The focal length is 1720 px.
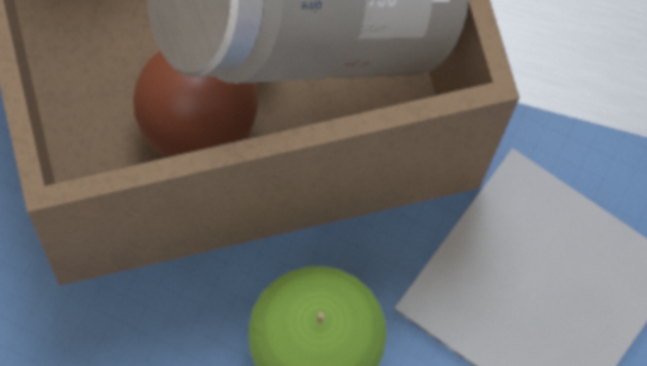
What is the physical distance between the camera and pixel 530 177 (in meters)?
0.804

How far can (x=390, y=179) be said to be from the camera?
2.481 feet

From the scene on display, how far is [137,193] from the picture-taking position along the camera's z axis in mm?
683

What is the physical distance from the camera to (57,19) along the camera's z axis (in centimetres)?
82.0

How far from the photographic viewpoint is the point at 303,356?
0.727 meters

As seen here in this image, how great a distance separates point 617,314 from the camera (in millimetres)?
787

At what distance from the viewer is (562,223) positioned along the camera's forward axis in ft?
2.619
